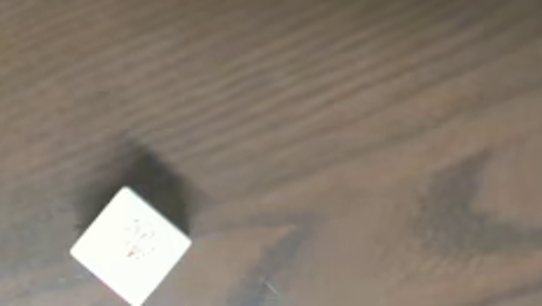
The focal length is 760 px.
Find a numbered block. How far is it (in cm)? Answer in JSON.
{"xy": [129, 248], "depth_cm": 25.9}
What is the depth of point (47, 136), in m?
0.29
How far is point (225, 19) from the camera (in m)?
0.29
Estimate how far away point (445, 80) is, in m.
0.29
